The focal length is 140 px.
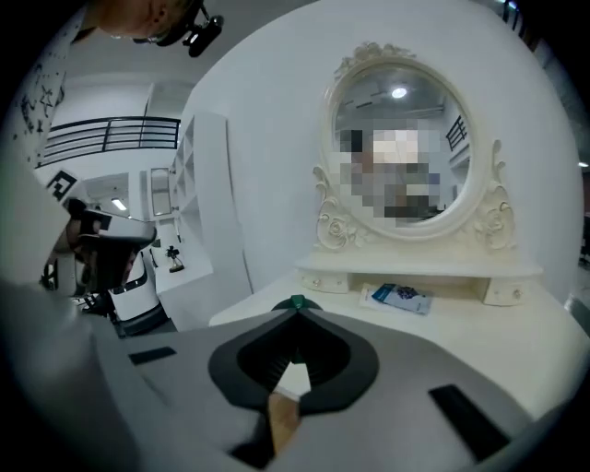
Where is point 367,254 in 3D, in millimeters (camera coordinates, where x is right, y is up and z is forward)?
(228, -51, 417)

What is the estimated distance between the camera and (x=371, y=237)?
16.22 inches

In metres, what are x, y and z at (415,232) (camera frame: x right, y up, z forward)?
(0.335, 0.017, 0.323)

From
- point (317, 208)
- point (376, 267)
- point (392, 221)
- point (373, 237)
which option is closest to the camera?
point (376, 267)

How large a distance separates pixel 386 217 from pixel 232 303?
1053 mm

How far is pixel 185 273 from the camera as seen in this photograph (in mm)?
848

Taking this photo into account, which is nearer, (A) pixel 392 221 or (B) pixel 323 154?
(A) pixel 392 221

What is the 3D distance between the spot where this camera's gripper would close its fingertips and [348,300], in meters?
0.316

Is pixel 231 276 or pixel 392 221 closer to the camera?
pixel 392 221

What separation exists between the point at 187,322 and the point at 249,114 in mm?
1333

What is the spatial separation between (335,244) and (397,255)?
0.209 meters

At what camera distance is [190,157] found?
2.517ft

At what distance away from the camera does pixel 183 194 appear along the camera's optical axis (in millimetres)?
1143

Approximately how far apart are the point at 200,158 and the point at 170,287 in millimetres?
813

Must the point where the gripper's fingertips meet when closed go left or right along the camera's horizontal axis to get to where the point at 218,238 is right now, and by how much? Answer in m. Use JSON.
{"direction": "left", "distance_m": 0.501}

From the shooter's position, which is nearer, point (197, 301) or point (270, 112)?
point (270, 112)

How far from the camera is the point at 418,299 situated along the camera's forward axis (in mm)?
271

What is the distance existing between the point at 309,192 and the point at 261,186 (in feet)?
1.036

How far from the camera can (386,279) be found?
379mm

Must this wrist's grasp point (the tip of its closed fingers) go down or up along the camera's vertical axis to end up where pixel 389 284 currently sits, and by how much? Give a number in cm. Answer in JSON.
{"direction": "down", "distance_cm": 8.7}

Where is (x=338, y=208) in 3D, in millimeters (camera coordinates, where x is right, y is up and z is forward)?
(143, 102, 453)

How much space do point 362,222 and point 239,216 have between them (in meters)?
0.809

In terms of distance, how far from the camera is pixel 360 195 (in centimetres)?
41.2

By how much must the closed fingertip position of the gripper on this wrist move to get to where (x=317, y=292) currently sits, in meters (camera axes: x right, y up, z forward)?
(0.075, -0.119, 0.319)

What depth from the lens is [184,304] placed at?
25.54 inches

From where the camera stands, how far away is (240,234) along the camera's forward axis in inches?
38.14

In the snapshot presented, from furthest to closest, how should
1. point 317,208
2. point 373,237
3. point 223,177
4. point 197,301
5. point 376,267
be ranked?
point 223,177
point 197,301
point 317,208
point 373,237
point 376,267
